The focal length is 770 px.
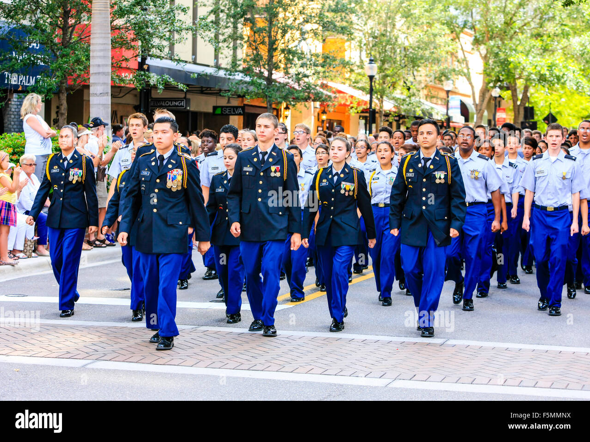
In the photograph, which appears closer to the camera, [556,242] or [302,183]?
[556,242]

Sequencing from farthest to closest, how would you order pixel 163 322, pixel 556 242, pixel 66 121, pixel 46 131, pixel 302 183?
pixel 66 121, pixel 46 131, pixel 302 183, pixel 556 242, pixel 163 322

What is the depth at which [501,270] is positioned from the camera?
11290mm

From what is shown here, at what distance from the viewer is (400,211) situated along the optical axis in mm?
8214

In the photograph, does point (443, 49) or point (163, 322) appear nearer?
point (163, 322)

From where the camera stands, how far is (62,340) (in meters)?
7.27

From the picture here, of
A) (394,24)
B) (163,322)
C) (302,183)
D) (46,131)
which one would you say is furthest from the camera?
(394,24)

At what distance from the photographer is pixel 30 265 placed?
11.7m

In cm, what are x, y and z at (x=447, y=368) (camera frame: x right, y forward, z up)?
(128, 646, -124)

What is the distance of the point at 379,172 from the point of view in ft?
35.3

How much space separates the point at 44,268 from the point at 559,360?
320 inches

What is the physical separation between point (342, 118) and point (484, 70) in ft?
24.4

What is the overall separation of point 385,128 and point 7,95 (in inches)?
409

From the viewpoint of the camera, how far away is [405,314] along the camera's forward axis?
8980mm

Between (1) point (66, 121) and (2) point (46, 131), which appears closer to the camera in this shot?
(2) point (46, 131)

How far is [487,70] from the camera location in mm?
37432

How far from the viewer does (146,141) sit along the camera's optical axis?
1078 centimetres

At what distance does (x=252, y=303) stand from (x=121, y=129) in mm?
10047

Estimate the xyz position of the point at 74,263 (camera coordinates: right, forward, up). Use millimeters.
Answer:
(-2455, 8556, -472)

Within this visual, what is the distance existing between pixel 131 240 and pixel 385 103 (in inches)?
1075

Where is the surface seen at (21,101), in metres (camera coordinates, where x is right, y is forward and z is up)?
(-6.98, 19.61, 3.04)

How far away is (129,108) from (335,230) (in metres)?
18.9

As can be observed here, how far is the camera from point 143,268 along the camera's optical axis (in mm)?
7184
